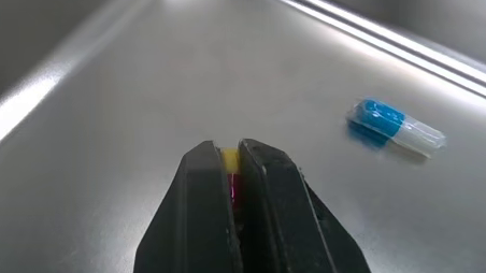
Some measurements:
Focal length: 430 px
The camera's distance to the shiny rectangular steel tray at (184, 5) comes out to 14cm.
